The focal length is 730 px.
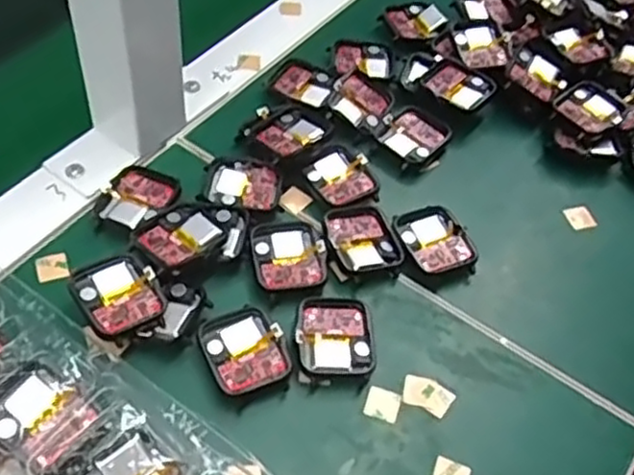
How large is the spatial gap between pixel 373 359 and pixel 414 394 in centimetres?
2.6

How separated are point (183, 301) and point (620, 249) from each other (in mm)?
252

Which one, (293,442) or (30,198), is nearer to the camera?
(293,442)

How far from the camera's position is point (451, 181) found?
17.44 inches

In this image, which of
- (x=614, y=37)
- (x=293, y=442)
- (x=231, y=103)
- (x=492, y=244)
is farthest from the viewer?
(x=614, y=37)

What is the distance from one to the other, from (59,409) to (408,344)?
0.17 m

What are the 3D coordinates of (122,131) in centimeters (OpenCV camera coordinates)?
(-11.1, -6.0, 41.3)

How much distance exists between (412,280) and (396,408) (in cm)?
7.5

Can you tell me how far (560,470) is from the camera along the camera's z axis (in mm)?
334

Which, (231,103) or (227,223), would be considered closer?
(227,223)

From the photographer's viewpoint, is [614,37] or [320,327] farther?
[614,37]

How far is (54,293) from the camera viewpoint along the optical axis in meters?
0.36

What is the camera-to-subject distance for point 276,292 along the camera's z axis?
372 mm

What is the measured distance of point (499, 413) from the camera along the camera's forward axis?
34.9 centimetres

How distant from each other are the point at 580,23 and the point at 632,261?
179mm

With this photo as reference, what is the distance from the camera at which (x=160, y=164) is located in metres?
0.42

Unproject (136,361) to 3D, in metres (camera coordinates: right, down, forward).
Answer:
(-0.085, 0.058, 0.340)

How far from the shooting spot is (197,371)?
13.47 inches

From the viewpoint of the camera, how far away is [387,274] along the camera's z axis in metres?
0.39

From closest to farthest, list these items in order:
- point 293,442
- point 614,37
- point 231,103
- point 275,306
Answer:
point 293,442, point 275,306, point 231,103, point 614,37

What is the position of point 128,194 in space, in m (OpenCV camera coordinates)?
(-0.104, -0.024, 0.399)

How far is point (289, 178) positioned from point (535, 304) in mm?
152

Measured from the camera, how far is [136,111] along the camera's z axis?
0.39 m
